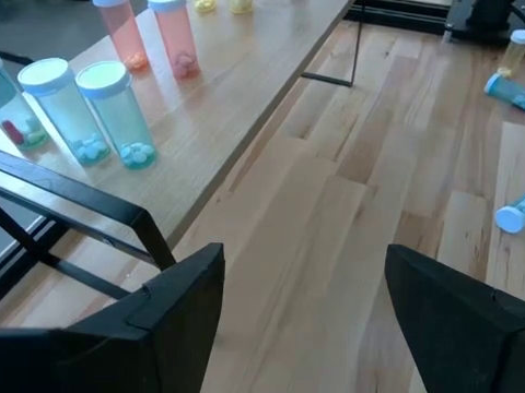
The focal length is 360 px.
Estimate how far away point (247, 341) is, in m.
0.294
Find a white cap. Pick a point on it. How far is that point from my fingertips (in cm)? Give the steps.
Where the fingertips would meet: pixel (313, 261), depth ≈ 11.0 cm
White cap: pixel (104, 80), depth ≈ 19.2 cm
Ahead = object depth − fingertip depth = 19.2 − 11.0 = 8.2 cm
Right of the fingertips ≈ -10.6 cm
Down from the fingertips ≈ -8.4 cm
Distance = √(ahead² + right² + down²) = √(8.2² + (-10.6)² + (-8.4)²) = 15.8 cm
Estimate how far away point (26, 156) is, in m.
0.236
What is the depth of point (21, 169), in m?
0.182
